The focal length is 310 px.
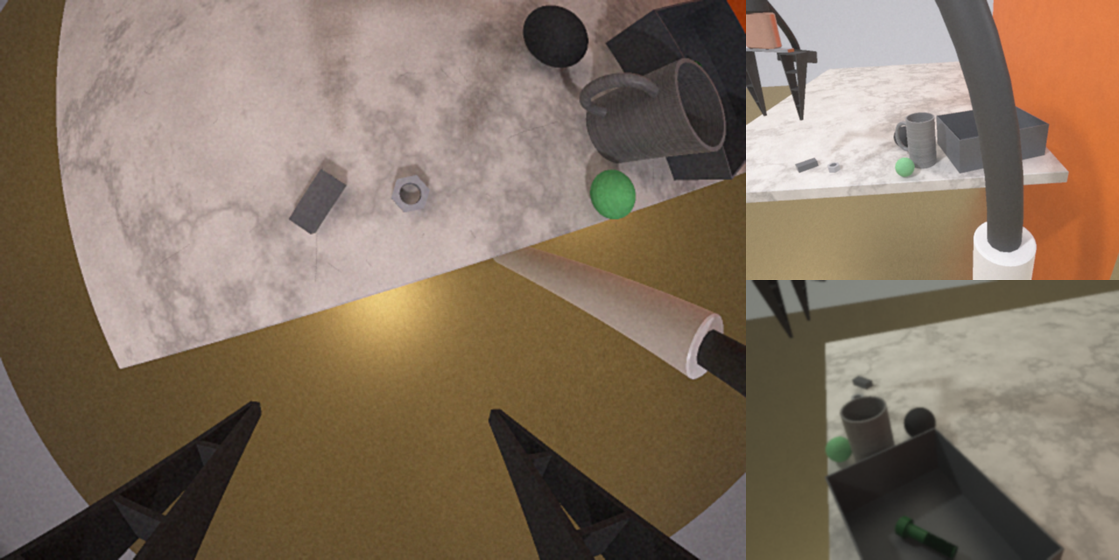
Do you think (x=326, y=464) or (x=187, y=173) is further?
(x=326, y=464)

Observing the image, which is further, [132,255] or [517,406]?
[517,406]

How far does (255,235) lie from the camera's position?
9.98 inches

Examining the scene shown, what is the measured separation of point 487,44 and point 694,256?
5.773 ft

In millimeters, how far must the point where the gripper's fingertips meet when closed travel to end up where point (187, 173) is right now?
267

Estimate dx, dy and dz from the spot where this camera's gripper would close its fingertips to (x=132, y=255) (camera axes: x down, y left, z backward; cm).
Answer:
(-7.3, 25.7, -16.6)

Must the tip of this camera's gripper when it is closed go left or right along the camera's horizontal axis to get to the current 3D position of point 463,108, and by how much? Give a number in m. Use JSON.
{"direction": "right", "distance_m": 0.072}

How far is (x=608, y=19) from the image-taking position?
0.180 meters

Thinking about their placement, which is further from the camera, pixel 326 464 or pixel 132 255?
pixel 326 464

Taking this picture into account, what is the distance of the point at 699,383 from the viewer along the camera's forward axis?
1.155 m

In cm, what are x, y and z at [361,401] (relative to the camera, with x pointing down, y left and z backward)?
(51.1, 4.6, -125.2)

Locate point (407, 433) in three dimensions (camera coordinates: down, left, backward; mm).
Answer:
(680, -153, -1277)

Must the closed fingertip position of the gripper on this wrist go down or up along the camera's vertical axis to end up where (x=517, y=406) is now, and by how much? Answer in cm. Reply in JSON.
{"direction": "down", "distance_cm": 51.6}

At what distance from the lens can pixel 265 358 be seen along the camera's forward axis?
1.237m

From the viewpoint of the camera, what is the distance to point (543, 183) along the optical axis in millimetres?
229

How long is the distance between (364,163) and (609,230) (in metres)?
1.272

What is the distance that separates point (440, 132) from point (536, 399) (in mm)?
1359

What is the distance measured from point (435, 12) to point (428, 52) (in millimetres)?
46

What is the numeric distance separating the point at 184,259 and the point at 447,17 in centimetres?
32.8

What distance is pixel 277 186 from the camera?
0.244 m

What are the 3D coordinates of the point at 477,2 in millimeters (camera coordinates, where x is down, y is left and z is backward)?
(-250, -94, -195)

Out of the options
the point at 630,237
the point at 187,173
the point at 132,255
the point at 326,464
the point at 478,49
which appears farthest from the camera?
the point at 326,464

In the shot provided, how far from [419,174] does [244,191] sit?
0.480 ft

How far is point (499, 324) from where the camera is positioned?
1.145 m

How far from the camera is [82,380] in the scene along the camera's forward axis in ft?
4.624

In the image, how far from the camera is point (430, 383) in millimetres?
1214

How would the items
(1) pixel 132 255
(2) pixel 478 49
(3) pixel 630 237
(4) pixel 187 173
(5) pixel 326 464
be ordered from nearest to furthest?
(2) pixel 478 49, (4) pixel 187 173, (1) pixel 132 255, (3) pixel 630 237, (5) pixel 326 464
